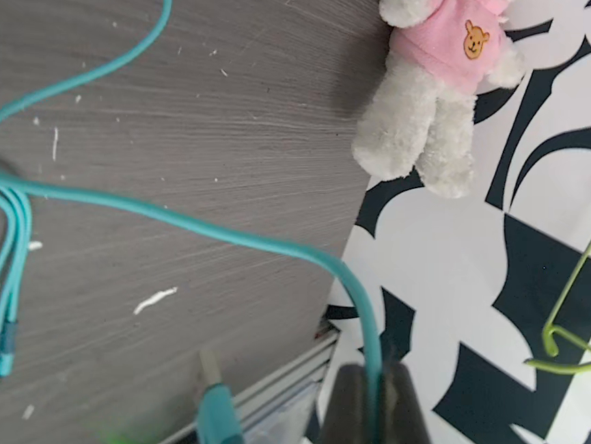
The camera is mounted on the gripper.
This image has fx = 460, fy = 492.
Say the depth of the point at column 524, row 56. 509 millimeters
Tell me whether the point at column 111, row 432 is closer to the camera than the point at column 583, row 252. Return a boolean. True
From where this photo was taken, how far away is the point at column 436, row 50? 419 millimeters
